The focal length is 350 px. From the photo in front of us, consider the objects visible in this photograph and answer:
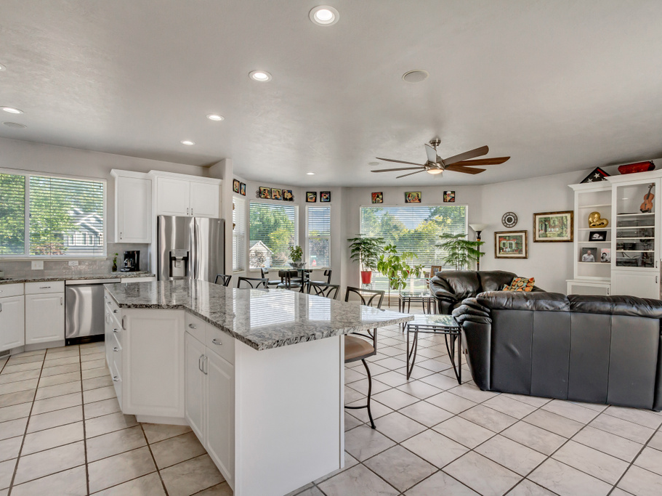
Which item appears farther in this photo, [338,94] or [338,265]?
[338,265]

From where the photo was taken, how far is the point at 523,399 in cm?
292

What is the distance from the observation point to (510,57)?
2.43 metres

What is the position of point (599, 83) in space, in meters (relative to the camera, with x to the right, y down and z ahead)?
(2.17, -1.33, 2.79)

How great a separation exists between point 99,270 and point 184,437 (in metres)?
3.65

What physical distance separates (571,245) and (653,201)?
1.46 m

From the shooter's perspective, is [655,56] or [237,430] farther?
[655,56]

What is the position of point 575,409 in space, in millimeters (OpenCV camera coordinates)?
(1932, 1276, 2736)

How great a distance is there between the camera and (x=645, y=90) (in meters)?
2.92

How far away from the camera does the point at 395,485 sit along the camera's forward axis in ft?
6.17

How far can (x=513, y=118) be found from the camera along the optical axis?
3.60 meters

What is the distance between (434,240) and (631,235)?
3377 mm

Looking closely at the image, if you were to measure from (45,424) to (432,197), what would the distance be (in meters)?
7.12

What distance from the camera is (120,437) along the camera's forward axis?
2.39m

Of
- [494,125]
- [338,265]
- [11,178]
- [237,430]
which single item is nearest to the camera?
[237,430]

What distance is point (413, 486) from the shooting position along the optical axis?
6.13ft

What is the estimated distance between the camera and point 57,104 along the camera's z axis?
10.9ft

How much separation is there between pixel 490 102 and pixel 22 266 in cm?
579

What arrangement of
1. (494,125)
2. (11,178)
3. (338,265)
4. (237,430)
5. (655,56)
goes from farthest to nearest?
(338,265) > (11,178) > (494,125) > (655,56) > (237,430)

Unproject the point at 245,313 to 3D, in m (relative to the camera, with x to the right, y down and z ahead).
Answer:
(-0.51, 0.39, 2.13)

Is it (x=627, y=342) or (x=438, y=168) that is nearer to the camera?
(x=627, y=342)

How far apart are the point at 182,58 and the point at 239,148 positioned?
233 centimetres

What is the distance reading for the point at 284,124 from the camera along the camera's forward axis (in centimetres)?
385
